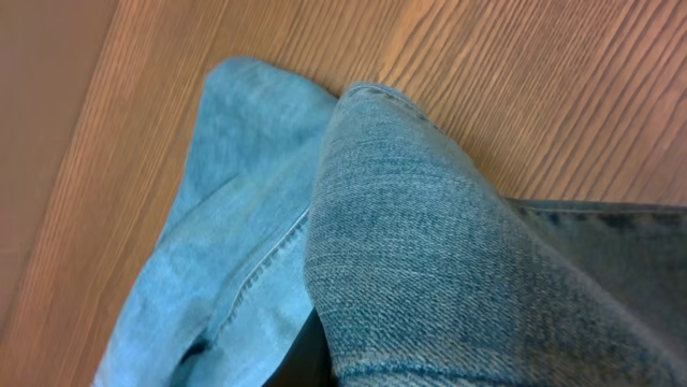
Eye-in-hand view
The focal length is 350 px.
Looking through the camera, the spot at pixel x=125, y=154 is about 17.7 inches away.
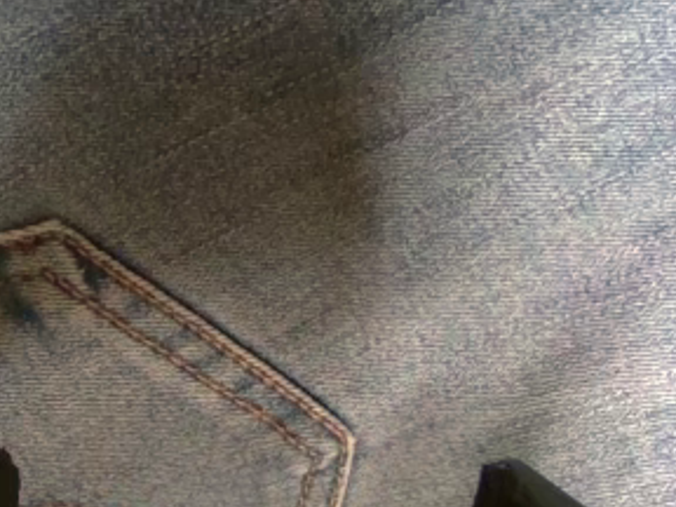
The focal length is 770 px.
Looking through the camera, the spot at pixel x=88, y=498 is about 5.6 inches away.
